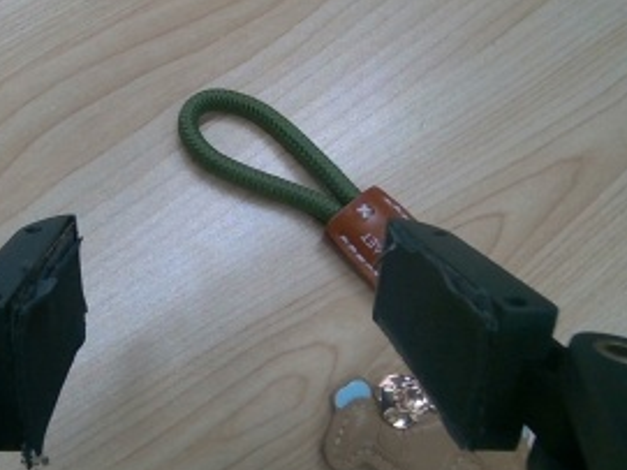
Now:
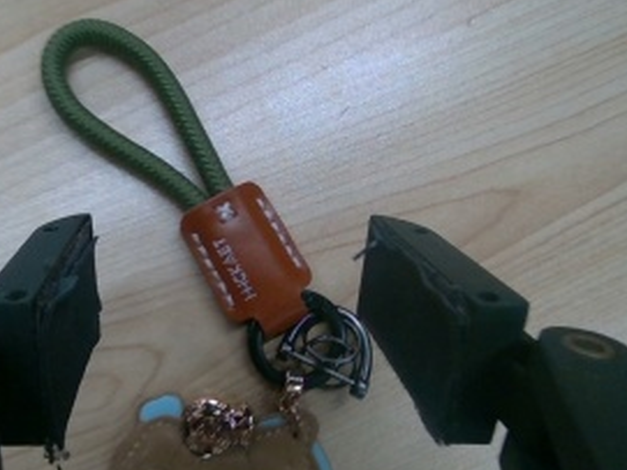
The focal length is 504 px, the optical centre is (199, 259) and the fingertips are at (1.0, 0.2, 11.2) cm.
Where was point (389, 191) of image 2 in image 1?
[479, 177]
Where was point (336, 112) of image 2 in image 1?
[416, 125]
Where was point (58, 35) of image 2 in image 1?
[189, 104]
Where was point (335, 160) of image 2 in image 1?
[428, 162]
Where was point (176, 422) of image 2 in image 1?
[370, 402]
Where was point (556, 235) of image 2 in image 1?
[626, 185]
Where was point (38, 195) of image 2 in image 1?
[195, 234]
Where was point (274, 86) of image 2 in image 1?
[362, 115]
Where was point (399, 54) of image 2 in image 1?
[450, 74]
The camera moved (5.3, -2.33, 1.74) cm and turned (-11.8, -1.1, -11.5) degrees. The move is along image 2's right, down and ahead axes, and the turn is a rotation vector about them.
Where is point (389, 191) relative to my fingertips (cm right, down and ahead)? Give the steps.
Match in image 1: (479, 177)
Lens distortion: small
Without the rotation = (479, 177) rotated by (11.8, 1.1, 11.5) degrees = (527, 128)
Disparity in x = 527 - 389 = 138 px
Pixels from centre = 527 - 199 = 328 px
Depth = (focal length · move right - pixels from centre · move ahead) / disparity = (504 · 5.3 - 328 · 1.74) / 138 = (2671.2 - 570.72) / 138 = 2100.48 / 138 = 15.2 cm
Right of the camera = (x - centre x) · depth / focal length = (389 - 199) · 15.2 / 504 = 5.7 cm
Down from the camera = (y - centre y) · depth / focal length = (191 - 259) · 15.2 / 504 = -2.1 cm
Offset = (right, down, depth) - fingertips = (5.7, -2.1, 15.2) - (1.0, 0.2, 11.2) = (4.7, -2.3, 4.0) cm
Would closing now pinch that exact spot? no
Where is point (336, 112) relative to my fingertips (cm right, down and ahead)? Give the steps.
Match in image 1: (416, 125)
Lens distortion: small
Without the rotation = (416, 125) rotated by (11.8, 1.1, 11.5) degrees = (479, 57)
Disparity in x = 479 - 336 = 143 px
Pixels from centre = 479 - 199 = 280 px
Depth = (focal length · move right - pixels from centre · move ahead) / disparity = (504 · 5.3 - 280 · 1.74) / 143 = (2671.2 - 487.2) / 143 = 2184 / 143 = 15.3 cm
Right of the camera = (x - centre x) · depth / focal length = (336 - 199) · 15.3 / 504 = 4.2 cm
Down from the camera = (y - centre y) · depth / focal length = (112 - 259) · 15.3 / 504 = -4.5 cm
Offset = (right, down, depth) - fingertips = (4.2, -4.5, 15.3) - (1.0, 0.2, 11.2) = (3.2, -4.7, 4.1) cm
Would closing now pinch that exact spot? no
